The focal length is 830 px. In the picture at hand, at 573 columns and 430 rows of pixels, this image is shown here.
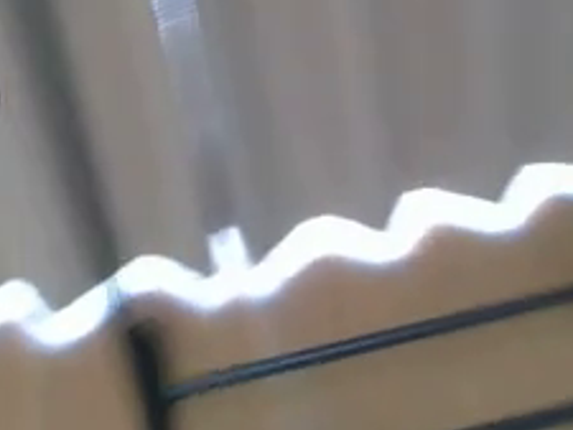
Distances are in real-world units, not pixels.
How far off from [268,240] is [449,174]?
0.866ft

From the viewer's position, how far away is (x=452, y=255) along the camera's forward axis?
114.9cm

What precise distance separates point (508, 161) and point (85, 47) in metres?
0.583

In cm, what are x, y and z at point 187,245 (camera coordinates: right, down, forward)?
(-13.7, 3.8, 113.8)

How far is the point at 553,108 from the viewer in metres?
1.123

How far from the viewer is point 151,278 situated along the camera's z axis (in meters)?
1.168

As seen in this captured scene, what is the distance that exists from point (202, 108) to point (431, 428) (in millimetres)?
455

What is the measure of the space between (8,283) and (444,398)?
23.16 inches

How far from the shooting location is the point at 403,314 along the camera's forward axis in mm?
1080

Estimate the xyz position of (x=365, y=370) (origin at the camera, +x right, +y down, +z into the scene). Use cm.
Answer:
(9.1, 18.1, 102.0)

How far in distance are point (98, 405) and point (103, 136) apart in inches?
12.98

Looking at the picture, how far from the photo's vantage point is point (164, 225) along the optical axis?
3.692 ft

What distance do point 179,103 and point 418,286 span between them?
15.54 inches

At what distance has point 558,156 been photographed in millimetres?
1173

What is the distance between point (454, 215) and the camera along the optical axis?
3.929 ft

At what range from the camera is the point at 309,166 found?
111.2cm

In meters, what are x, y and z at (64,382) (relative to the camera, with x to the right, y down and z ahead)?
(-0.275, 0.205, 1.038)

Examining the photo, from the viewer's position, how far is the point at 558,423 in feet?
3.077
